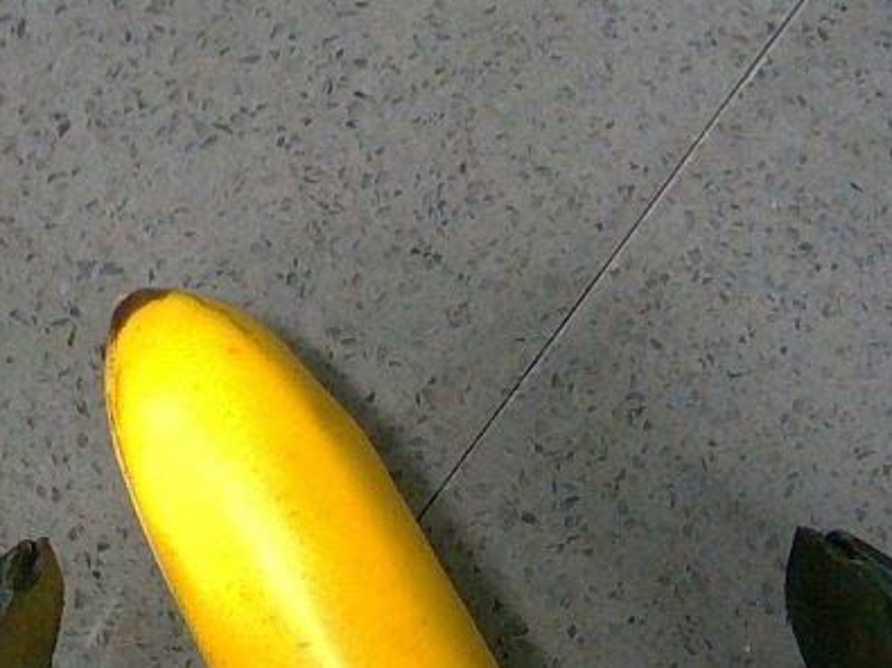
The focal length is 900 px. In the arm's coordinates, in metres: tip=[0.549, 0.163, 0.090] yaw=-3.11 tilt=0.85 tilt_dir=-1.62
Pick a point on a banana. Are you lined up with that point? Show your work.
Banana: at (312, 614)
Spot straight below the gripper: (368, 573)
Offset right in the image ≈ -0.007 m
Offset up in the image ≈ -0.006 m
Image right, in the arm's axes = (cos(yaw), sin(yaw)) = (cos(-3.11), sin(-3.11)) = (-1.000, -0.032)
Image up, in the arm's axes = (-sin(yaw), cos(yaw)) = (0.032, -1.000)
Move = offset right × image right + offset up × image up = -0.007 × (-1.000, -0.032) + (-0.006) × (0.032, -1.000) = (0.007, 0.006) m
Target = tip + move = (0.549, 0.163) + (0.007, 0.006) = (0.556, 0.169) m
Distance to move = √(0.007² + 0.006²) = 0.009 m
Lined up (within 0.02 m)? 0.009 < 0.02, so yes
